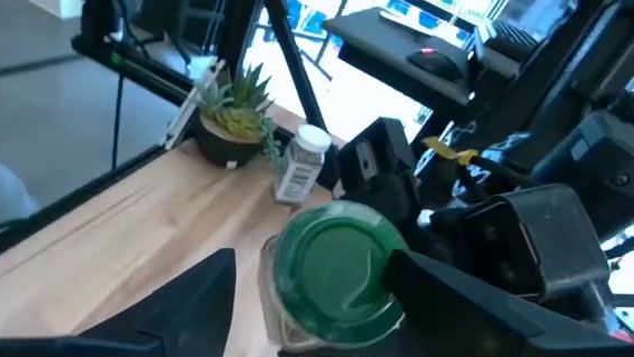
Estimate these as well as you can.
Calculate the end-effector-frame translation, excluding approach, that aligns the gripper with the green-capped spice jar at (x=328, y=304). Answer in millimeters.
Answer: Right: 3 mm / down: 13 mm.
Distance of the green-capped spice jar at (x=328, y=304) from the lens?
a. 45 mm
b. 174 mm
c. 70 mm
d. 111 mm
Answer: d. 111 mm
